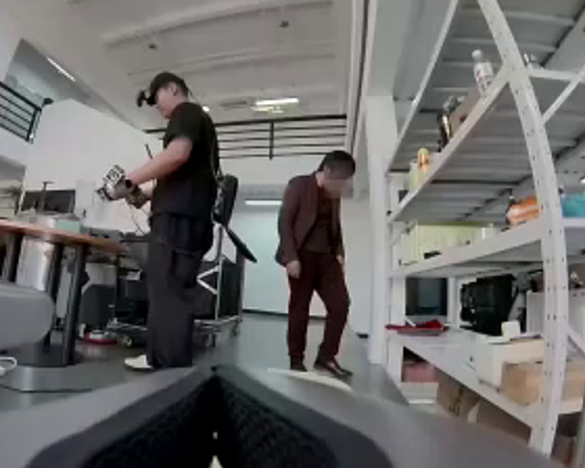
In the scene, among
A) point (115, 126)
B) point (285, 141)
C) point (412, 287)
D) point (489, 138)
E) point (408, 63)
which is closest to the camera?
point (489, 138)

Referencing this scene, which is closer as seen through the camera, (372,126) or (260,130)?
(372,126)

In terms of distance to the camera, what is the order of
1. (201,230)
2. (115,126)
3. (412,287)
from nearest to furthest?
1. (201,230)
2. (115,126)
3. (412,287)

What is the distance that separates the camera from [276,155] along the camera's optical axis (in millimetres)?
4927

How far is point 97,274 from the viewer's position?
207.5 centimetres

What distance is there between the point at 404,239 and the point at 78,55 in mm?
6650

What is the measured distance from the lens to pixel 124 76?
5.88 meters

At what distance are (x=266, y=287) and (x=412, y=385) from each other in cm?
293.6

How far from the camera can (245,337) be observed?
10.131ft

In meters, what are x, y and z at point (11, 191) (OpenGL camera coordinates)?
(-5.060, 0.747, -4.264)

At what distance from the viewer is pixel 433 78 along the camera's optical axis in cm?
137.2

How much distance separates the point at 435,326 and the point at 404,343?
1.107ft

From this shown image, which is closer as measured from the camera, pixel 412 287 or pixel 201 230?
pixel 201 230

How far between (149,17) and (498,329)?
712.0 centimetres

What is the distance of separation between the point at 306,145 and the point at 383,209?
282.4 cm

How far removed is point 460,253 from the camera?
1.16 m

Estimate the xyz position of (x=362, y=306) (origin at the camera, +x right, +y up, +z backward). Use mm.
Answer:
(1019, -1030, -4612)

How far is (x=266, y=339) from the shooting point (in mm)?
3104

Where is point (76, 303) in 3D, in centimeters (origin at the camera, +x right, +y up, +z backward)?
(-118.7, -41.8, -148.0)

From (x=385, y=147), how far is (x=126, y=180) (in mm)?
2025

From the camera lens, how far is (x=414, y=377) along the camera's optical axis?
2367 mm

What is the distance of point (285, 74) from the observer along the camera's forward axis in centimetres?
637.1
